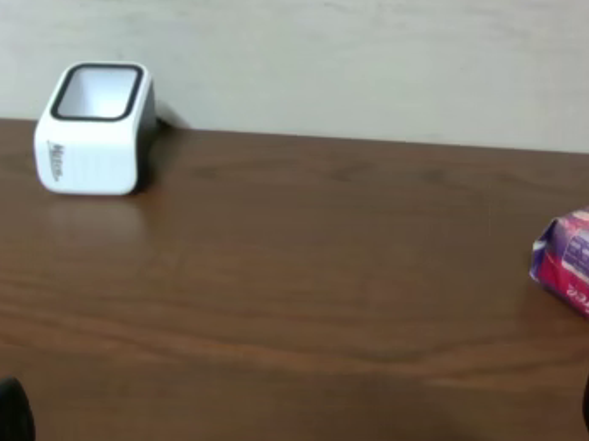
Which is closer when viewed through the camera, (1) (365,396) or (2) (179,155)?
(1) (365,396)

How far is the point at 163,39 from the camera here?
0.561m

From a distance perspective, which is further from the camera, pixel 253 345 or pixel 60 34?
pixel 60 34

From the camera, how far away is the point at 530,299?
0.383 metres

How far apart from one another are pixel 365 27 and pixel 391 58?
4.0 cm

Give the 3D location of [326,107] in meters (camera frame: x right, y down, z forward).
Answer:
(0.034, -0.119, 0.582)

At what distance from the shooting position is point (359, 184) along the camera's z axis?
51.5 centimetres

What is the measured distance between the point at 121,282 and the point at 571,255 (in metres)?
0.299

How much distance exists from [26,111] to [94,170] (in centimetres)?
21.7

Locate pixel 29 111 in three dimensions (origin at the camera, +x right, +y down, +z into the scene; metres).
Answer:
(-0.299, -0.124, 0.616)

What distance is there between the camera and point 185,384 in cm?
31.1

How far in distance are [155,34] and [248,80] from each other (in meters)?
0.105

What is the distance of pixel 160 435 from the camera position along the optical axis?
0.923ft

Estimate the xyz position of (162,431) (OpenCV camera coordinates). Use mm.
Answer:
(-68, 109, 283)

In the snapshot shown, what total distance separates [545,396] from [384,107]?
0.346m

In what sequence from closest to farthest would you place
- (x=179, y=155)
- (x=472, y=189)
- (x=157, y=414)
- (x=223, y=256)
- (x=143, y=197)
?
(x=157, y=414) → (x=223, y=256) → (x=143, y=197) → (x=472, y=189) → (x=179, y=155)

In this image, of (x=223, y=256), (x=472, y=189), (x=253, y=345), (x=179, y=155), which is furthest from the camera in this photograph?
(x=179, y=155)

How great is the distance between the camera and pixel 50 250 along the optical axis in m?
0.414

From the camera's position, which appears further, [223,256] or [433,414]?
[223,256]

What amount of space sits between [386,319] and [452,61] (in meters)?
0.306

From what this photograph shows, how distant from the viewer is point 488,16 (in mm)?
520

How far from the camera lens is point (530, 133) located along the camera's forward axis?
0.578 metres

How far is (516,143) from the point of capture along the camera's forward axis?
58.4cm
